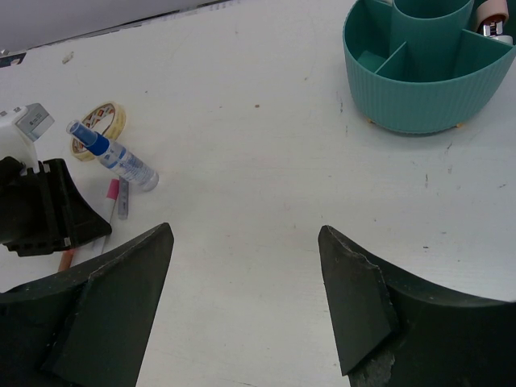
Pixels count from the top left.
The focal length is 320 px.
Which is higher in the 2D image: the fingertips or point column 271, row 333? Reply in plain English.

In the 2D image, the fingertips appear higher than point column 271, row 333.

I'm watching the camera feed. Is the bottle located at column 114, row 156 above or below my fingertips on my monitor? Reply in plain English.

The bottle located at column 114, row 156 appears above the fingertips in the frame.

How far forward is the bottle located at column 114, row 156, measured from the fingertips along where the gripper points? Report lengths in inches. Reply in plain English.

Projected onto the approach axis, the distance from the fingertips to the bottle located at column 114, row 156 comes to 7.2 inches.

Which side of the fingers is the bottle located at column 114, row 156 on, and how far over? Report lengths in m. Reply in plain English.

Laterally, the bottle located at column 114, row 156 lies away from the gripper tips by 0.161 metres left.

